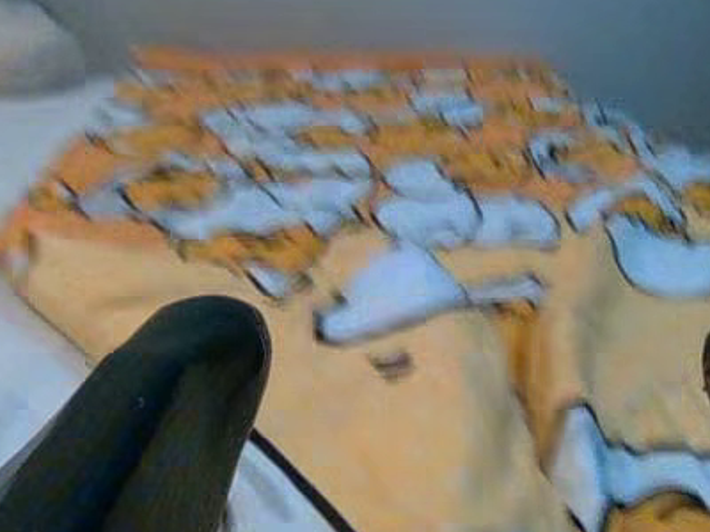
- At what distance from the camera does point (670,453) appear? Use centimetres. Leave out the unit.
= 39.8
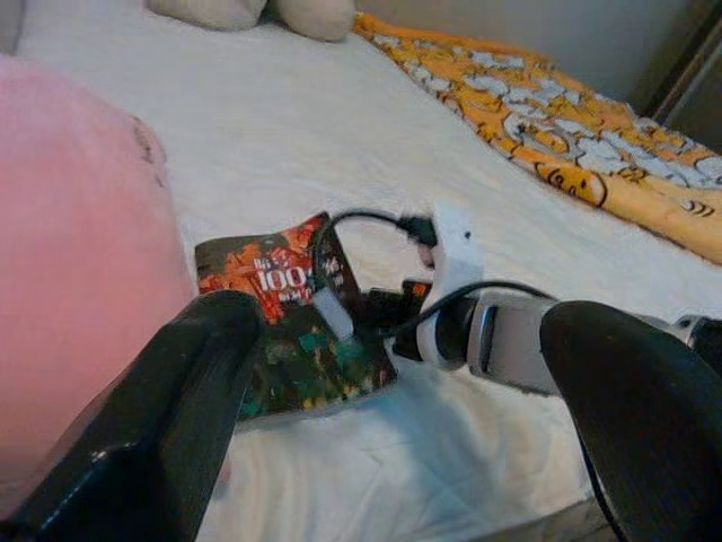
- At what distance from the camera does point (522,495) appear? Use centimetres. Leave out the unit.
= 40.4
